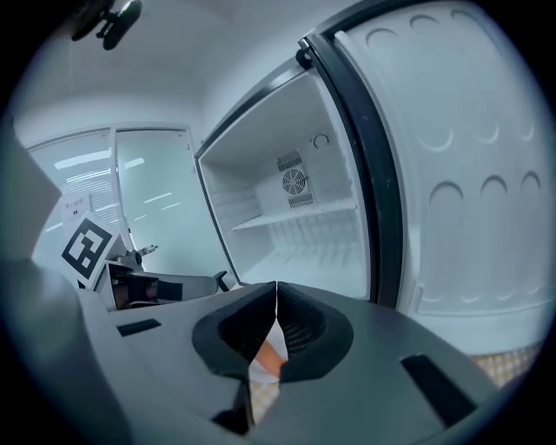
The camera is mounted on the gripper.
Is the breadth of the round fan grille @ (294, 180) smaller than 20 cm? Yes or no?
Yes
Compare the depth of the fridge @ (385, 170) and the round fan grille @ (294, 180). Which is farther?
The round fan grille
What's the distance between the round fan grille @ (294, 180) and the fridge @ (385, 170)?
13.0 in
